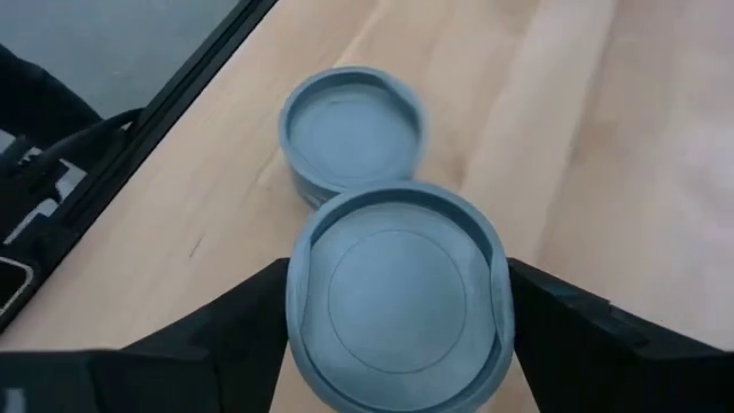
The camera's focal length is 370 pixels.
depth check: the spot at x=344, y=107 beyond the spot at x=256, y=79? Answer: No
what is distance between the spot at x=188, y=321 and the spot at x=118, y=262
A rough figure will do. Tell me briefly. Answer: distance from the spot at x=188, y=321 to the spot at x=118, y=262 is roughly 5in
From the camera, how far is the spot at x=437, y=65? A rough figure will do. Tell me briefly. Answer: The range from the camera to the spot at x=437, y=65 is 9in.
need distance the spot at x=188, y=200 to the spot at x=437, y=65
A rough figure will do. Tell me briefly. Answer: The estimated distance from the spot at x=437, y=65 to the spot at x=188, y=200 is 6in.
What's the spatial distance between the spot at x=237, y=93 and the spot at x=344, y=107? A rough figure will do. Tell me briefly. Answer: Between the spot at x=237, y=93 and the spot at x=344, y=107, the distance is 3in.
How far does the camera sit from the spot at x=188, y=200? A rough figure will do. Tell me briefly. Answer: The estimated depth of the spot at x=188, y=200 from the camera is 7in.
